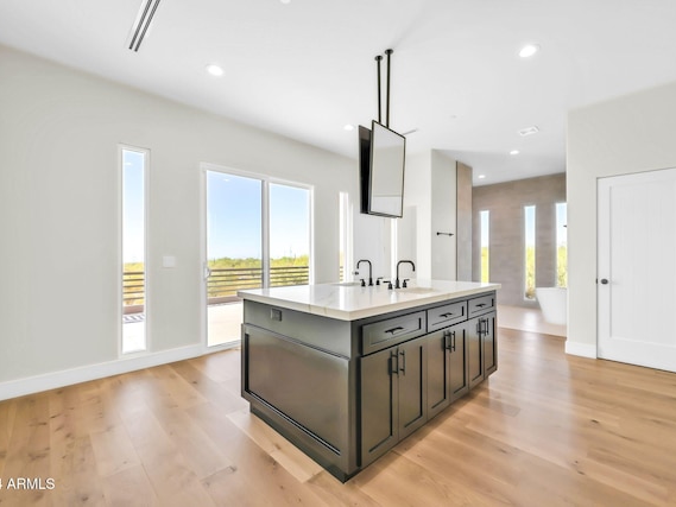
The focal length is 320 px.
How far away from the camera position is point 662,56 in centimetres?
268

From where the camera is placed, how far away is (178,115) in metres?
3.73

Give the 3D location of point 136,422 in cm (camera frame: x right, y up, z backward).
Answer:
(-143, -120, -233)

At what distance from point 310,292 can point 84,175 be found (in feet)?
8.39

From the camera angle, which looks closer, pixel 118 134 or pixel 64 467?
pixel 64 467

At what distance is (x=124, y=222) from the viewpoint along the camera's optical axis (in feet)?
11.1

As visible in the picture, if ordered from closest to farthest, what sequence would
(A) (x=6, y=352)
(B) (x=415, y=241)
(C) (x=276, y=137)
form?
(A) (x=6, y=352), (C) (x=276, y=137), (B) (x=415, y=241)

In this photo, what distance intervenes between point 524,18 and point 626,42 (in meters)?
1.00

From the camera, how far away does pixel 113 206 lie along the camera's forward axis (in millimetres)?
3276

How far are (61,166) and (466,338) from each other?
389cm

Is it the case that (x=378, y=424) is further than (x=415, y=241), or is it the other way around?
(x=415, y=241)

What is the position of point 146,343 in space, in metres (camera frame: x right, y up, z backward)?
(-2.03, -0.96, -3.49)

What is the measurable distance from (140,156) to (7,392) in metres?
2.40

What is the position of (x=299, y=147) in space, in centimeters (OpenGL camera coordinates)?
(-57, 162, -494)

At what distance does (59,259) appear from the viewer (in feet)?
9.83

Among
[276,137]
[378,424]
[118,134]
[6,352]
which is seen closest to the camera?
[378,424]

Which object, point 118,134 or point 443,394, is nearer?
point 443,394

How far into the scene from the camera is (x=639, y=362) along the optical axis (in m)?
3.29

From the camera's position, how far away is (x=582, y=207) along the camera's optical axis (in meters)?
3.67

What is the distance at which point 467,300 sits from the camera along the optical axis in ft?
8.48

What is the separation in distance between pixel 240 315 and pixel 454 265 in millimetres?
3940

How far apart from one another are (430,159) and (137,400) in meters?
5.05

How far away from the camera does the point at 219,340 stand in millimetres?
4237
